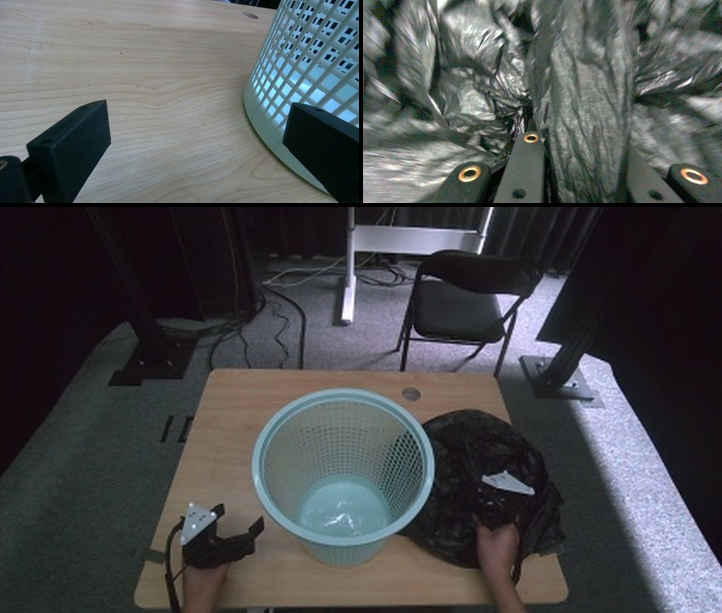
Prompt: Find the depth of the spot at pixel <517, 191>. Use centimetres. No need to be exact.
Response: 5

